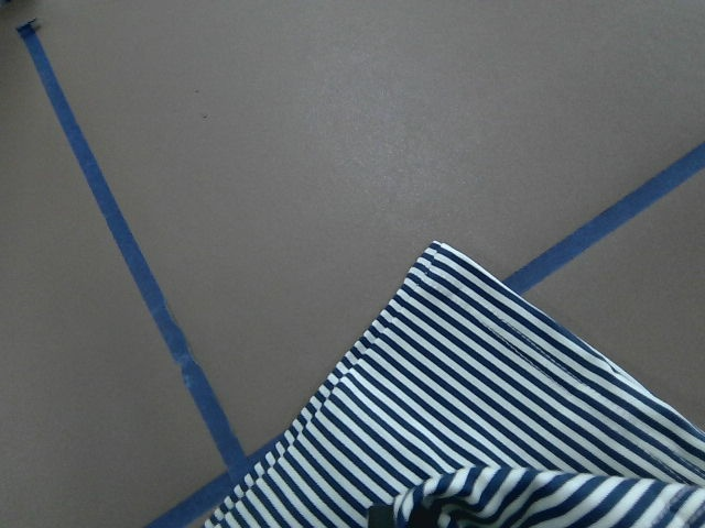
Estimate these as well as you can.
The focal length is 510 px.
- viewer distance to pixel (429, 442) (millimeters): 212
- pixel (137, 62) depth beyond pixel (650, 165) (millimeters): 88
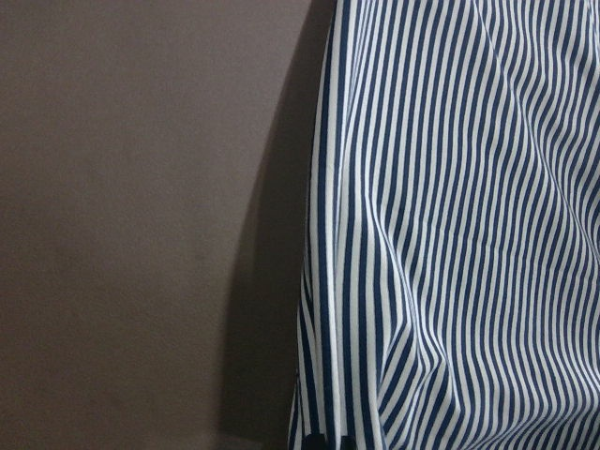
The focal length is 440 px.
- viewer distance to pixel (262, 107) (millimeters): 184
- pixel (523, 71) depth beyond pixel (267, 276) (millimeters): 73
